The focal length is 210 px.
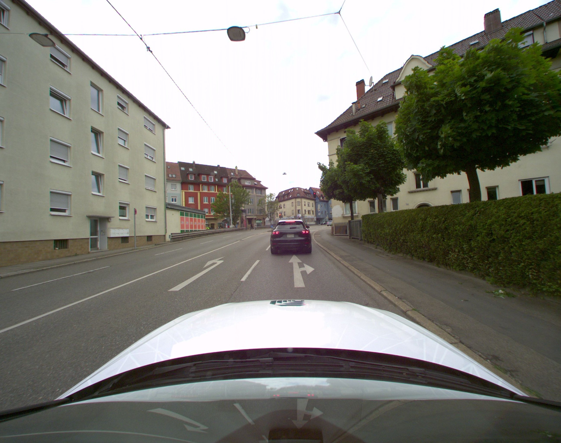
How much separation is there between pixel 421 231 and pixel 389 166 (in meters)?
3.78

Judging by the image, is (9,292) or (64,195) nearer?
(9,292)

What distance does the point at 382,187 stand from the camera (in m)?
9.60

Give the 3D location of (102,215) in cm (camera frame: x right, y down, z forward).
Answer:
(-1261, -29, 1454)

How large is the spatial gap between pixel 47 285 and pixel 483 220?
1104 centimetres

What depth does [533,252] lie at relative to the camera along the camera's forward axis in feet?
10.6

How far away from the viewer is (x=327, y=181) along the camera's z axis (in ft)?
44.8

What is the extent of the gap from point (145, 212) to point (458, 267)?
21.9 metres

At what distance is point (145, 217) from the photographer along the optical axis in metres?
19.0

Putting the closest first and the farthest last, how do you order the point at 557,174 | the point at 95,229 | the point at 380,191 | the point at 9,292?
the point at 9,292
the point at 380,191
the point at 557,174
the point at 95,229

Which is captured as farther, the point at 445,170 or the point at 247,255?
the point at 247,255

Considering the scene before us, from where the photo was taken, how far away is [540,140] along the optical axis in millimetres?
4296

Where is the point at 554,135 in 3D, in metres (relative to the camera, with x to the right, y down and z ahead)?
(5.16, -1.60, 4.02)

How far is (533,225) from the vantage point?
323cm

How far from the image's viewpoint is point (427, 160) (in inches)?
190

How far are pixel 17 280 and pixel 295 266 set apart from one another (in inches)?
369

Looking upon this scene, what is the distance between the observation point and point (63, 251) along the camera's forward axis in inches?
472

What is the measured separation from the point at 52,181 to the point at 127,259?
20.8ft

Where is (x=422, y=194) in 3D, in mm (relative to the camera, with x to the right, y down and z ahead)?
(10038, -1830, 15241)

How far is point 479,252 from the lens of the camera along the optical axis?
13.8 feet

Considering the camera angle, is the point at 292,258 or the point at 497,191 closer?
the point at 292,258

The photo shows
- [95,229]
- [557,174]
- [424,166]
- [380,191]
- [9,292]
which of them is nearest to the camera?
[424,166]

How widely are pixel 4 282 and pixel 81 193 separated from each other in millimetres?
7921
